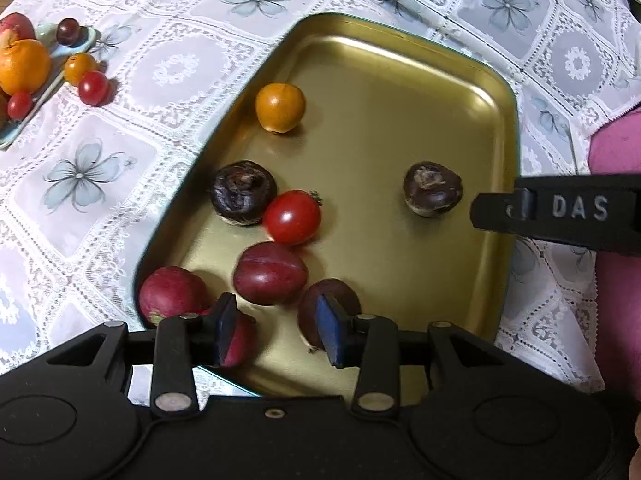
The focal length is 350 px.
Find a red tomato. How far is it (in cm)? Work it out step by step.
Position in the image: (293, 216)
Opposite edges: (271, 202), (314, 234)
Apparent size = √((314 − 271)² + (234 − 202)²) = 54 px
Actual size ≈ 3.3 cm
Distance = focal length × actual size ÷ apparent size = 350 × 3.3 ÷ 54 = 21.4 cm
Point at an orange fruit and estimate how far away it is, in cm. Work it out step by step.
Position in the image: (280, 108)
Opposite edges: (254, 108), (305, 108)
Apparent size = 305 − 254 = 51 px
Actual size ≈ 3.7 cm
Distance = focal length × actual size ÷ apparent size = 350 × 3.7 ÷ 51 = 25.4 cm
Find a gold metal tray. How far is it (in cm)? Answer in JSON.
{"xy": [388, 73], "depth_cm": 28.3}
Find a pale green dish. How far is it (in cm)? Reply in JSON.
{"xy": [14, 136], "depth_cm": 28.0}
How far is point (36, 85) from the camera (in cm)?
29.5
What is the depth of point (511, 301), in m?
0.226
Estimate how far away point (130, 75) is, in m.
0.296
